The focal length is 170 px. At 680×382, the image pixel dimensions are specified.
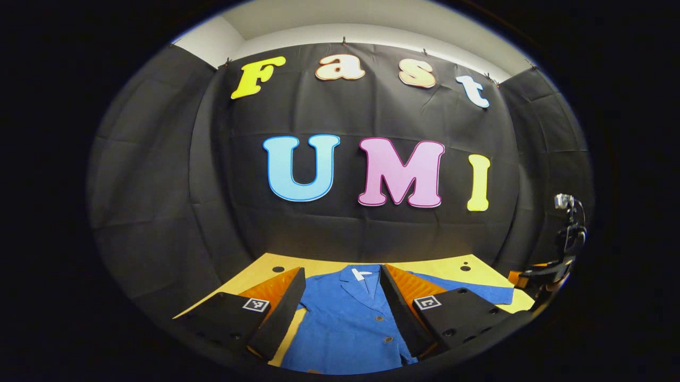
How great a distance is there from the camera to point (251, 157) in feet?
2.289

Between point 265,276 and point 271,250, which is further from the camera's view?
point 271,250

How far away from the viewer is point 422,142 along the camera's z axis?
0.612 meters

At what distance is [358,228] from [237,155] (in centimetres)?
70.1

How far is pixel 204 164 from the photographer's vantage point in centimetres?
67.8

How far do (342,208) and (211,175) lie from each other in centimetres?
72.1

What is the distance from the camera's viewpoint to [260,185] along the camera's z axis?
72.8 cm

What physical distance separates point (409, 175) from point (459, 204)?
12.43 inches

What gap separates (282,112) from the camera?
63.8 cm

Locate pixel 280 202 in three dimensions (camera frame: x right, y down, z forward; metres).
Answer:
(-0.263, 0.034, 0.736)

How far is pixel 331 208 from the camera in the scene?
0.724 meters

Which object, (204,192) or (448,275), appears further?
(204,192)

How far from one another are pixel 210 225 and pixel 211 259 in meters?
0.209

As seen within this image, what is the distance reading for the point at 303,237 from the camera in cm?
77.3

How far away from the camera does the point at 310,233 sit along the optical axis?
76.2 centimetres

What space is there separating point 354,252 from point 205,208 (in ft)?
2.664

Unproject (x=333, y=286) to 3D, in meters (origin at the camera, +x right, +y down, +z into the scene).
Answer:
(-0.020, 0.372, 0.534)

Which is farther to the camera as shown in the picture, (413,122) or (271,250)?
(271,250)

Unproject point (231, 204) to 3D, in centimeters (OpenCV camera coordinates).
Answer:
(-56.2, 5.2, 76.5)

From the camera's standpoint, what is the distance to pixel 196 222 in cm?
63.1

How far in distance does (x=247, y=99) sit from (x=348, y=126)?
1.781 ft
